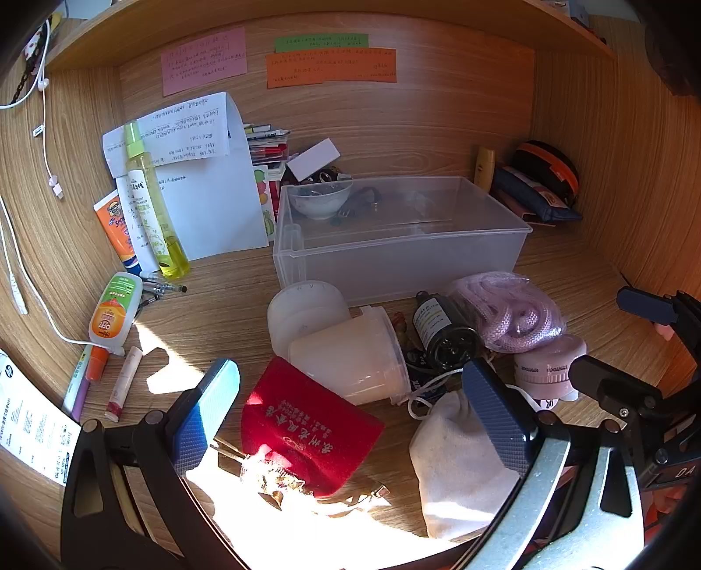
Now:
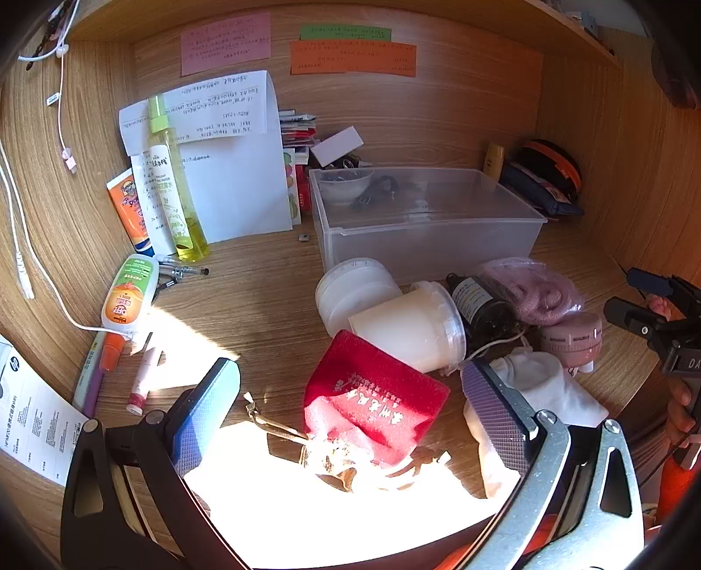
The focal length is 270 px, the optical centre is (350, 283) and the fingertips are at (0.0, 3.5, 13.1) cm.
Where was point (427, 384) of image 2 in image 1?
[359, 417]
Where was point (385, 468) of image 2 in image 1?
[317, 495]
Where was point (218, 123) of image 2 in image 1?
[187, 146]
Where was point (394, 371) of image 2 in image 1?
[324, 401]
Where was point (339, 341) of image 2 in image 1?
[271, 368]
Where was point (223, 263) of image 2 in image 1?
[200, 281]
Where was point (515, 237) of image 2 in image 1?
[497, 250]
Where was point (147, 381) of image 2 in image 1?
[124, 392]
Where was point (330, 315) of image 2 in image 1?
[275, 339]
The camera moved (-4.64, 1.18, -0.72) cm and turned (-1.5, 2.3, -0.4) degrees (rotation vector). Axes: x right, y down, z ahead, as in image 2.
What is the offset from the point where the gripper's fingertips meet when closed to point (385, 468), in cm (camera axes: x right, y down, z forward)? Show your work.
In image 1: (317, 495)
Lens distortion: too large to triangulate
Depth by eye ≈ 13.7 cm
Right of the camera ≈ 2.2 cm
Down from the camera ≈ 11.4 cm
From the fingertips = (right, down, depth) − fingertips = (2.2, 11.4, 13.7) − (0.0, 3.5, 13.1) = (2.2, 7.9, 0.6) cm
Between the fingers? no
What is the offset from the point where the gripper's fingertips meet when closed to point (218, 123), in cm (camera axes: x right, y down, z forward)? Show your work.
In image 1: (187, 146)
Lens distortion: too large to triangulate
Depth by eye ≈ 22.0 cm
Right of the camera ≈ -13.7 cm
Down from the camera ≈ -16.6 cm
From the fingertips = (right, down, depth) − fingertips = (-13.7, -16.6, 22.0) − (0.0, 3.5, 13.1) = (-13.7, -20.1, 8.9) cm
Between the fingers? no
